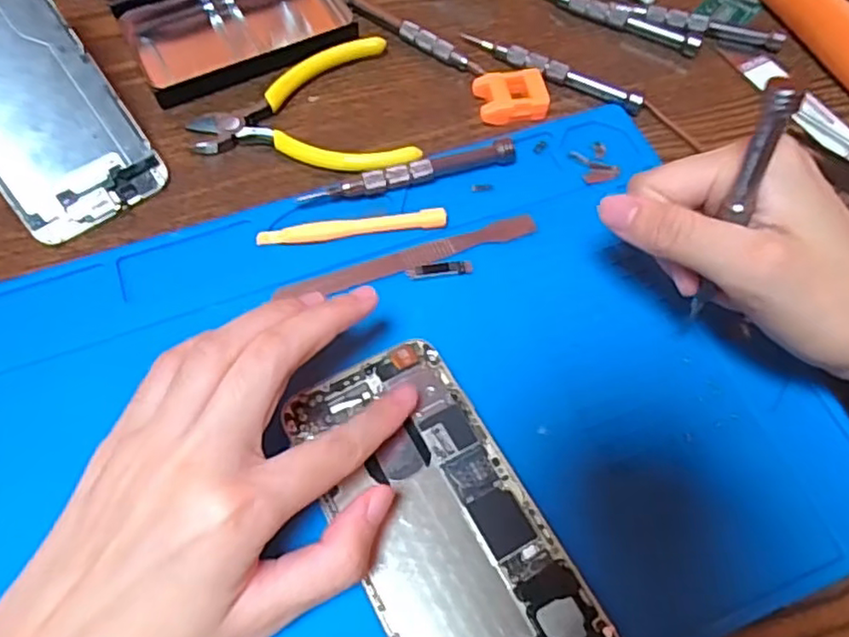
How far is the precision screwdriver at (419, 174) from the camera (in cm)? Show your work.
Edge pixels: (296, 201), (515, 149)
Actual size parallel to the image plane ≈ 10.5 cm
Apparent size = sqrt((515 - 296)^2 + (201 - 149)^2) = 225 px
Focal length ≈ 660 px
Distance = focal length * actual size / apparent size = 660 * 10.5 / 225 = 30.8 cm
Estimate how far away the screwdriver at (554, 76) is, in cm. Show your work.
Edge pixels: (460, 34), (642, 107)
Actual size parallel to the image plane ≈ 10.2 cm
Apparent size = sqrt((642 - 460)^2 + (107 - 34)^2) = 196 px
Distance = focal length * actual size / apparent size = 660 * 10.2 / 196 = 34.3 cm
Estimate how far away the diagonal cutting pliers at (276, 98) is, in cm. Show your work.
Edge pixels: (187, 125), (422, 155)
Actual size parallel to the image plane ≈ 11.6 cm
Apparent size = sqrt((422 - 187)^2 + (155 - 125)^2) = 237 px
Distance = focal length * actual size / apparent size = 660 * 11.6 / 237 = 32.3 cm
